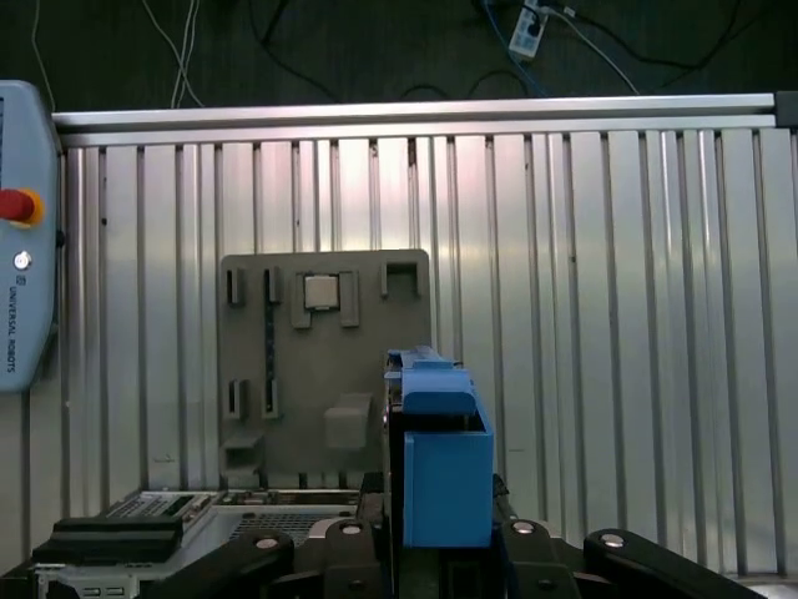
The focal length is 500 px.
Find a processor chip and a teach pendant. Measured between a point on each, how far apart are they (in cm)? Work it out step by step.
Processor chip: at (321, 290), depth ≈ 48.4 cm
Teach pendant: at (20, 236), depth ≈ 46.2 cm
Gap in the image plane ≈ 28.6 cm
Depth gap = 48.4 - 46.2 = 2.2 cm
Distance = sqrt(gap in the image plane^2 + depth gap^2) = sqrt(28.6^2 + 2.2^2) = 28.7 cm
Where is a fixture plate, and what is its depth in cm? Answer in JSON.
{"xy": [324, 362], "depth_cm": 49.0}
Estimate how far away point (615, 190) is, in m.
0.51
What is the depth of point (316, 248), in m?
0.51
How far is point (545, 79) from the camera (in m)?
1.37
